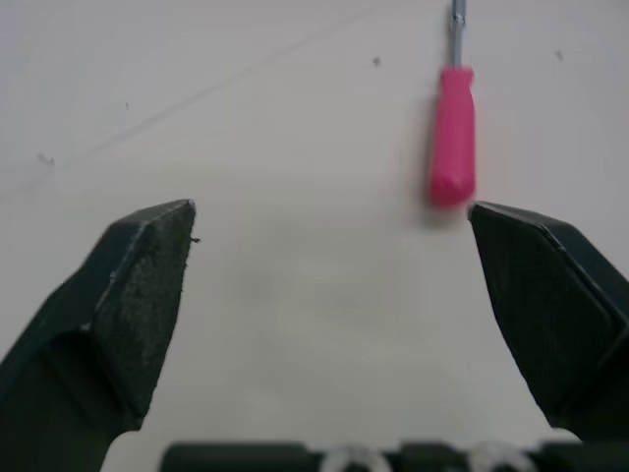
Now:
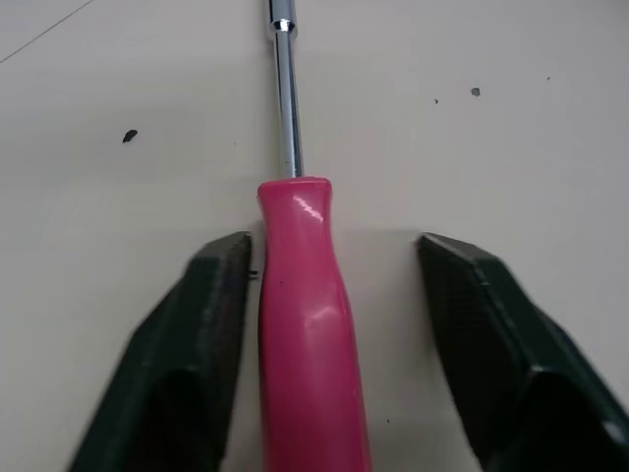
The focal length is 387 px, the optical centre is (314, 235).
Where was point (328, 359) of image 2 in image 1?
[473, 152]
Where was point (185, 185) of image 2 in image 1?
[407, 107]
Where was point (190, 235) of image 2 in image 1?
[409, 122]
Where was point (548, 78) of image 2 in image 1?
[613, 78]
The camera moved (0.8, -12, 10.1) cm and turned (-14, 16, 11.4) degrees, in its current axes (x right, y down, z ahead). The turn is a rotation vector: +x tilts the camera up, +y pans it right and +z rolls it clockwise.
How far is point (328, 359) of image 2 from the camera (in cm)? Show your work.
Match in image 1: (473, 152)
Lens distortion: small
With the camera's turn undone = (473, 152) rotated by (14, -16, -11.4) degrees = (337, 34)
Shift in y = 34 - 359 = -325 px
Pixels from centre = 34 - 235 = -201 px
Depth = (focal length · move down - pixels from centre · move ahead) / shift = (387 · (-12) - (-201) · 10.1) / (-325) = (-4644 - (-2030.1)) / (-325) = -2613.9 / (-325) = 8.0 cm
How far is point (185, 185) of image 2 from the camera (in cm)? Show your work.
Match in image 1: (407, 107)
Lens distortion: small
With the camera's turn undone = (407, 107) rotated by (14, -16, -11.4) degrees = (262, -13)
Shift in y = -13 - 185 = -198 px
Pixels from centre = -13 - 235 = -248 px
Depth = (focal length · move down - pixels from centre · move ahead) / shift = (387 · (-12) - (-248) · 10.1) / (-198) = (-4644 - (-2504.8)) / (-198) = -2139.2 / (-198) = 10.8 cm
